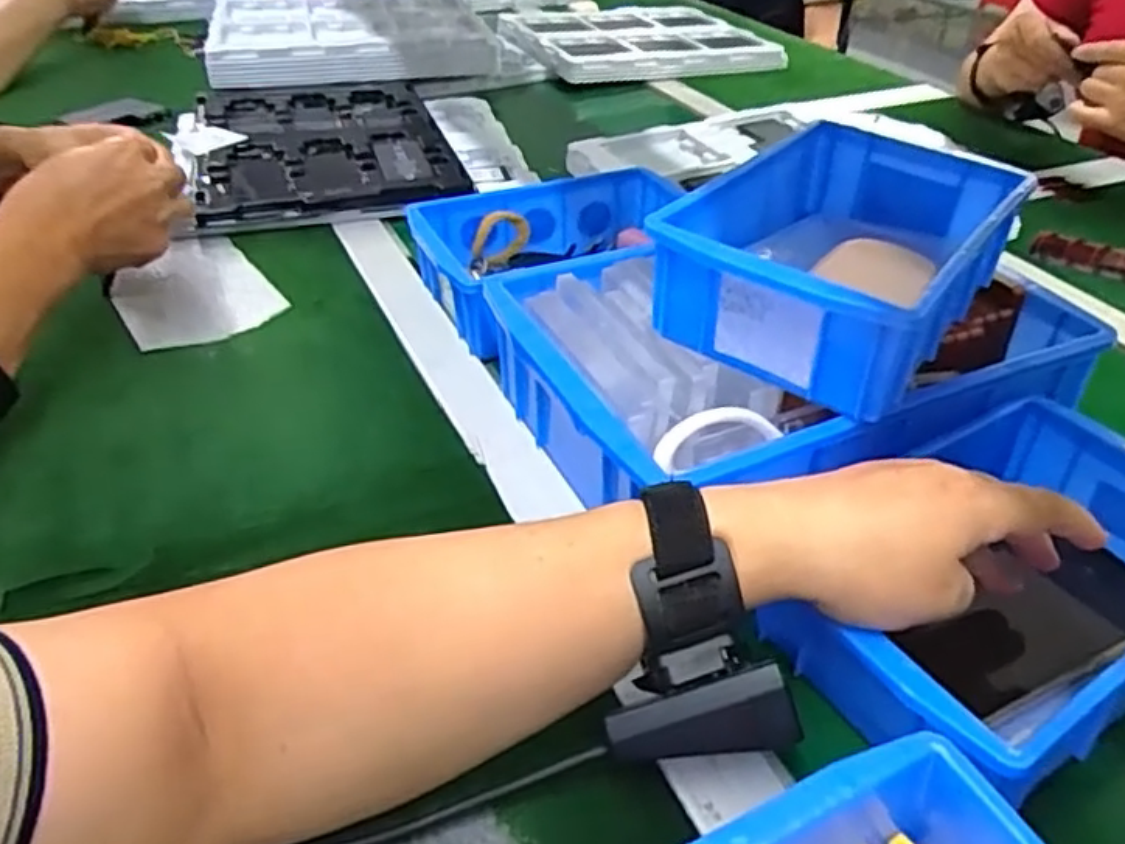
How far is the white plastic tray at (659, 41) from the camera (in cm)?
125.1
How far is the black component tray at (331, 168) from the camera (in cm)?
85.3
